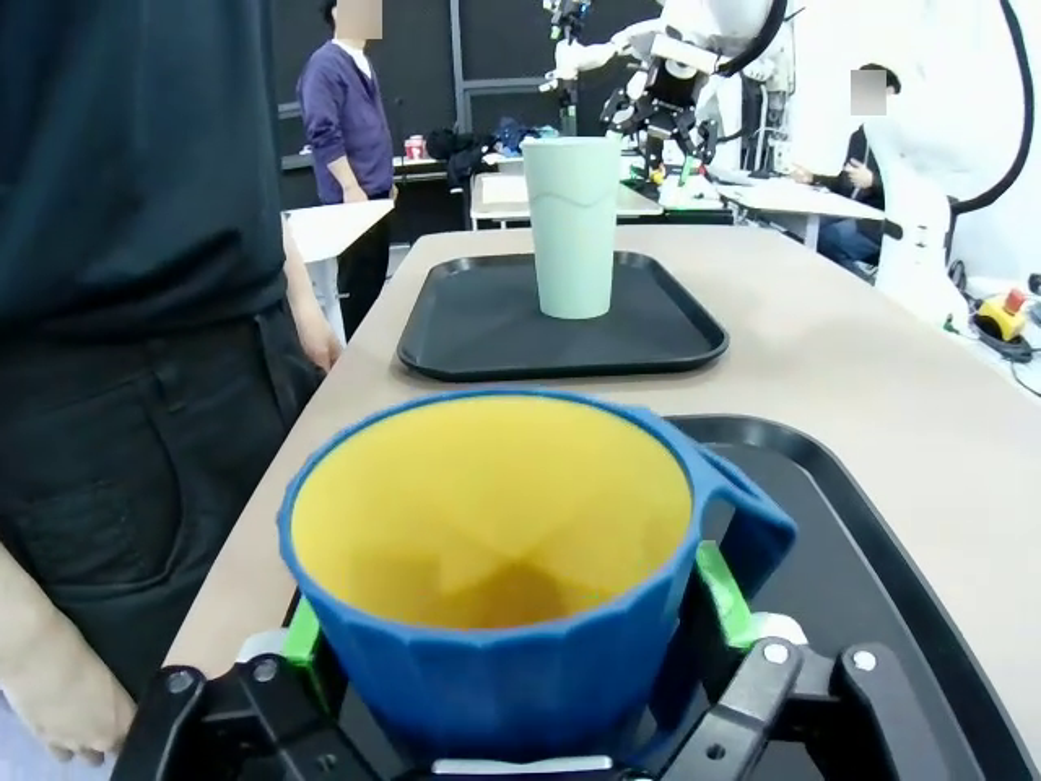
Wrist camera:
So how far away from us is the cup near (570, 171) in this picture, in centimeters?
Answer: 46.4 cm
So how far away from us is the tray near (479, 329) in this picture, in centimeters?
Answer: 50.9 cm
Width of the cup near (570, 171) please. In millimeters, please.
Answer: 72 mm
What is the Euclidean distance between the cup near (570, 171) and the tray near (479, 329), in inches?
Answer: 6.2 in
